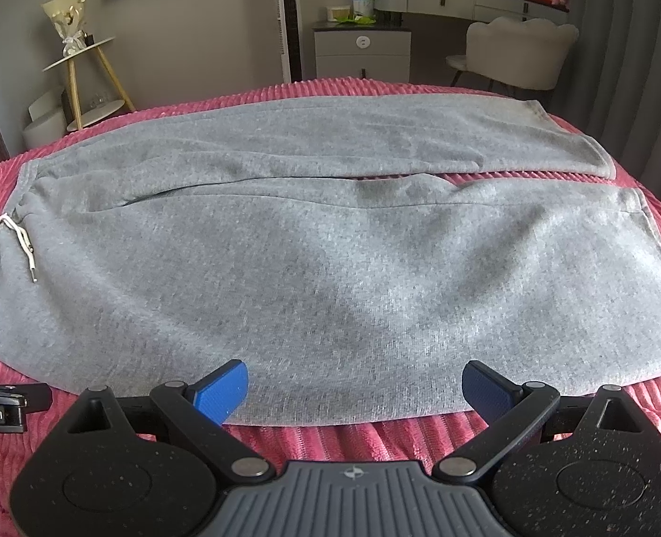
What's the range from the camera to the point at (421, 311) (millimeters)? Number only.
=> 290
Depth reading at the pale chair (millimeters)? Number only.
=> 1315
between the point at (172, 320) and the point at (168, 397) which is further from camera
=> point at (172, 320)
